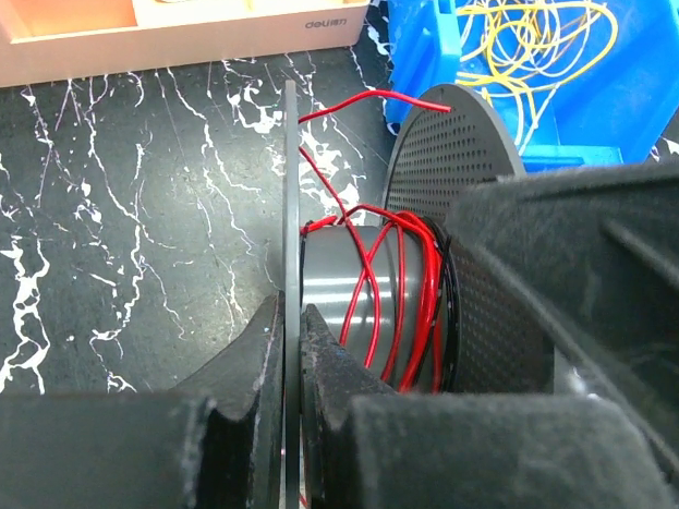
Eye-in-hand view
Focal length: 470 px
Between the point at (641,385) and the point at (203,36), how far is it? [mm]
332 mm
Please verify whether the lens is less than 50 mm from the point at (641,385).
no
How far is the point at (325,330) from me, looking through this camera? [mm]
116 mm
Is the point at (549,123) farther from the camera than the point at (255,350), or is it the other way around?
the point at (549,123)
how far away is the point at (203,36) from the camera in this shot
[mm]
326 mm
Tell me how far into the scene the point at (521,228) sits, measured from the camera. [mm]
106 mm
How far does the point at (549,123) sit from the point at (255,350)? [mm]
358 mm
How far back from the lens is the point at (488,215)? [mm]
111 mm
